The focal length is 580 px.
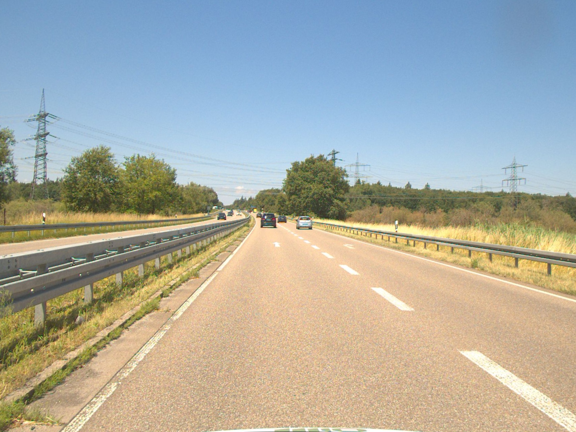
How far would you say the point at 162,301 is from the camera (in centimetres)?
1019

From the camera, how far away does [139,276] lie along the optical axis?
41.9ft

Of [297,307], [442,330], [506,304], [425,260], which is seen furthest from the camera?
[425,260]

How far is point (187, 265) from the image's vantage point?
16.1 meters

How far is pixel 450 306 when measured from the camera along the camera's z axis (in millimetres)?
10243

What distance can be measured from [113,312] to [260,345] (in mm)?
2469

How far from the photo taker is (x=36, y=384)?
4.85 meters

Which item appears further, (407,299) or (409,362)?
(407,299)

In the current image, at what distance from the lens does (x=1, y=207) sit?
48624 mm

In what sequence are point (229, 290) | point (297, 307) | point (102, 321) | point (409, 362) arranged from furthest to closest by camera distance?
1. point (229, 290)
2. point (297, 307)
3. point (102, 321)
4. point (409, 362)

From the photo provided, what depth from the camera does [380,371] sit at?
5.74 m

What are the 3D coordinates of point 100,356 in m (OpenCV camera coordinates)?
(-2.04, 1.45, 6.32)

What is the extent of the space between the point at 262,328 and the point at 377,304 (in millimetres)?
3153

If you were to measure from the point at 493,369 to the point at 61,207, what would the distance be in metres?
79.4

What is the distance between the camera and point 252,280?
13749mm

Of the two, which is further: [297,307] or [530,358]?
[297,307]

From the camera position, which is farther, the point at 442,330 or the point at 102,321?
the point at 442,330

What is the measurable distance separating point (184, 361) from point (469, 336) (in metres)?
3.80

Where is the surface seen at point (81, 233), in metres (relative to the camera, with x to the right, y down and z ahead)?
(-13.92, 1.11, 39.28)

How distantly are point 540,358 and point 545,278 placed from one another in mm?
8958

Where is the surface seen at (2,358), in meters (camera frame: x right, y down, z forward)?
(-2.88, 1.36, 5.87)

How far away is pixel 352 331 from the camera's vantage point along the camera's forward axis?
7.88 meters

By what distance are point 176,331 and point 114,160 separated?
75.2 metres
